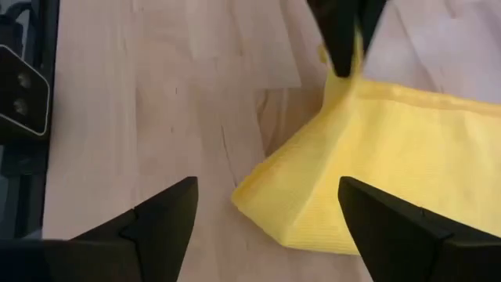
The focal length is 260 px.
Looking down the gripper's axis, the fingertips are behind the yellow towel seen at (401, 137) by 113 mm.
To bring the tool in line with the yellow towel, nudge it right.
